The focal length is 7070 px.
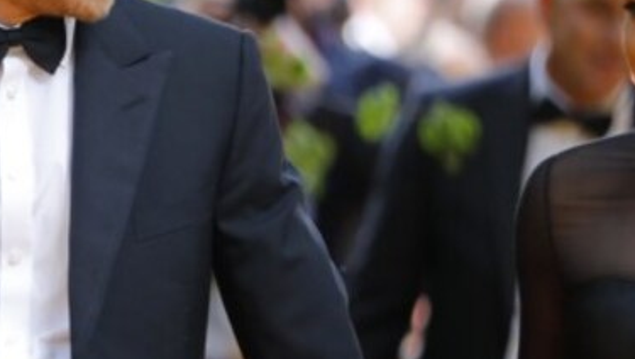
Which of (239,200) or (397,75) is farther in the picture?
(397,75)

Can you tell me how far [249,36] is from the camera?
11.5 m

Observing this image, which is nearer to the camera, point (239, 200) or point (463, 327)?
point (239, 200)

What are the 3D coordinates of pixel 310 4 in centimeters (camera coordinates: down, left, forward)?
(-54, 2, 2167)

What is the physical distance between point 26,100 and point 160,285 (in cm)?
35

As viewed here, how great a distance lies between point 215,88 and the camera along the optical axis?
11242 mm

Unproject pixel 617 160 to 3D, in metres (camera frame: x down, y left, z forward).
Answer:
(-0.03, -0.50, 11.77)

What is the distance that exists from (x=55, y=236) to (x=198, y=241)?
0.34 m

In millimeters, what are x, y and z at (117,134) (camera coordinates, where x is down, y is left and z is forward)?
(-70, 310, 10961)

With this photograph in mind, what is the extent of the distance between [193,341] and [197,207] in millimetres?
221

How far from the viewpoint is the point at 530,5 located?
24936mm

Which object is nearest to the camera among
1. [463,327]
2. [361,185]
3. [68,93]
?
[68,93]

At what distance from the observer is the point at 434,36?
31140mm

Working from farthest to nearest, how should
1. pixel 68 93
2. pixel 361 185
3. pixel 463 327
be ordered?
pixel 361 185 > pixel 463 327 > pixel 68 93

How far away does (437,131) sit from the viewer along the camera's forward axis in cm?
1552

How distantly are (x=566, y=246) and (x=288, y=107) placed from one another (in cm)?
681

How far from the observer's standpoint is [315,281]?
11.3 m

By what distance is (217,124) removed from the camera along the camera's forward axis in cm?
1119

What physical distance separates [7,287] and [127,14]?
680mm

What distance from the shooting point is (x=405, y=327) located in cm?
1614

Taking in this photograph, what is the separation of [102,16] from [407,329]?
5.37 m

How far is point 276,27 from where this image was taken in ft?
61.9

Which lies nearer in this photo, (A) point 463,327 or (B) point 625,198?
(B) point 625,198
